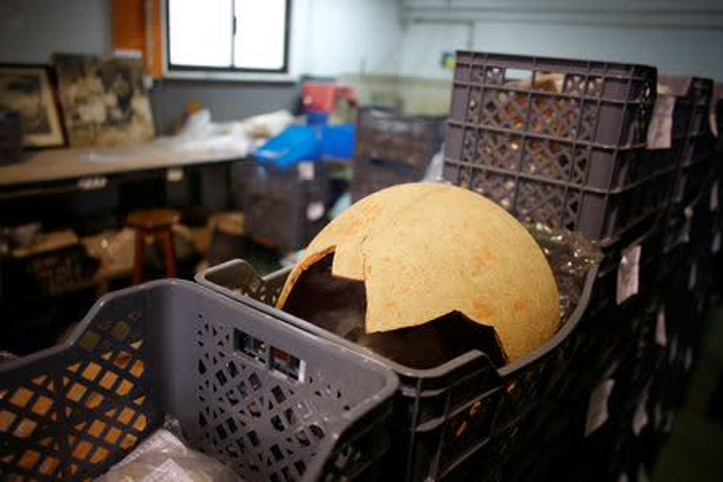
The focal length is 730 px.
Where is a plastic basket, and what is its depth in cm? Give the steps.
Position in the image: (553, 138)
Edges: (452, 102), (651, 174)
Size in the image = √((651 - 452)² + (174 - 102)²) = 212 px
Real size ≈ 53.8 cm
Depth = focal length · real size / size in the image = 730 · 53.8 / 212 = 185.3 cm
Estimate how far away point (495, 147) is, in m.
1.90
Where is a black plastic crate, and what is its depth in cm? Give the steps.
Position in the image: (563, 201)
Edges: (444, 175), (653, 214)
Size in the image = √((653 - 444)² + (214 - 175)²) = 213 px
Real size ≈ 54.8 cm
Depth = focal length · real size / size in the image = 730 · 54.8 / 213 = 187.8 cm
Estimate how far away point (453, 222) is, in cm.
158.1
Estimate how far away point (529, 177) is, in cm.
186.5
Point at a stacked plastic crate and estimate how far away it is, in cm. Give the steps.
Position in the image: (392, 148)
Edges: (351, 185), (441, 118)
Size in the image = √((441 - 351)² + (185 - 118)²) = 112 px
Real size ≈ 51.1 cm
Depth = focal length · real size / size in the image = 730 · 51.1 / 112 = 333.1 cm
